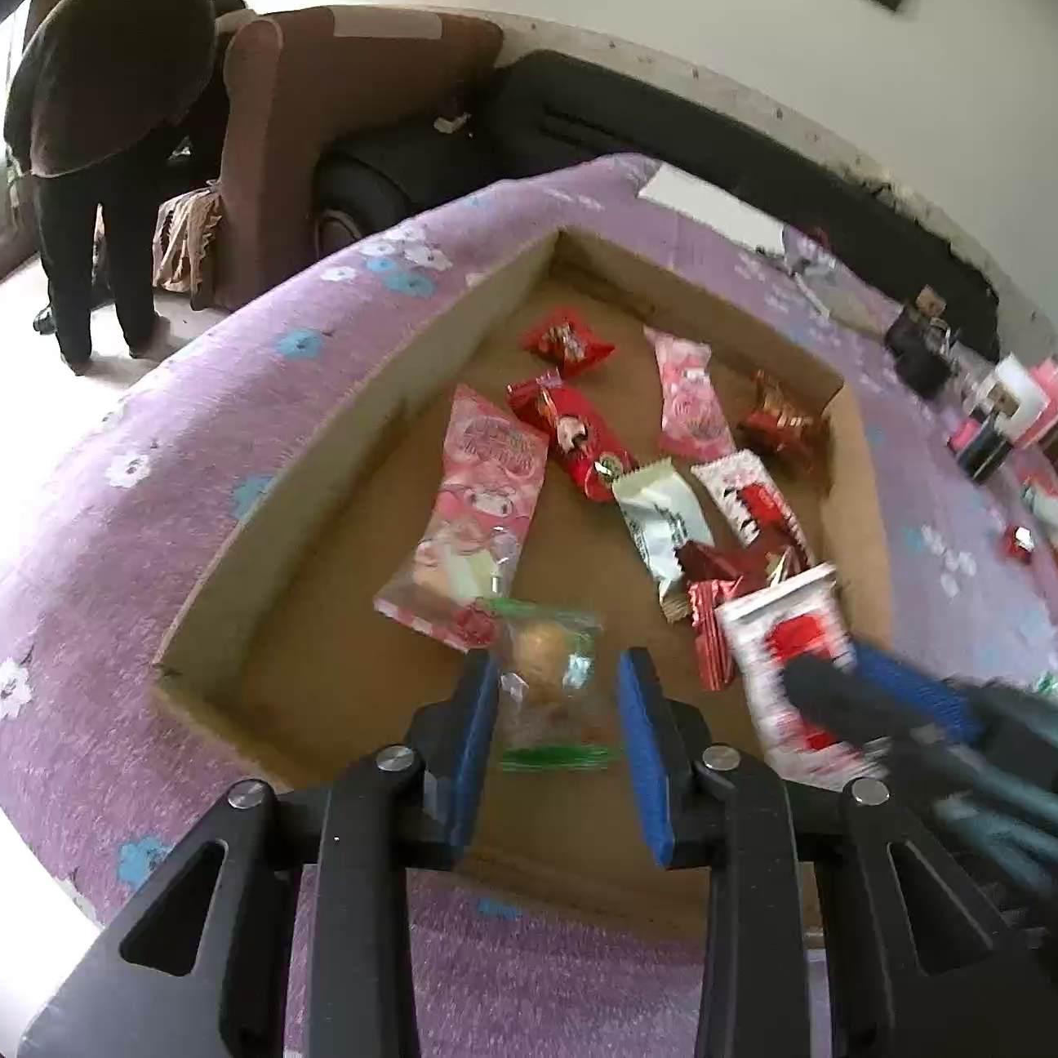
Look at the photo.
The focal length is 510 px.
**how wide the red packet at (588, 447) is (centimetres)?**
Around 2.4 centimetres, I'd say.

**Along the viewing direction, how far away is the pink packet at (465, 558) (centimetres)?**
It's roughly 14.6 centimetres from the lens.

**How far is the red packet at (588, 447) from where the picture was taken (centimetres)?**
Around 18.4 centimetres.

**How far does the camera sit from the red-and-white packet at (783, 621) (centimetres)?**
13.8 centimetres from the camera.

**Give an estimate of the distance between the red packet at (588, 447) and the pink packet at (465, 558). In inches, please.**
approx 2.6 inches

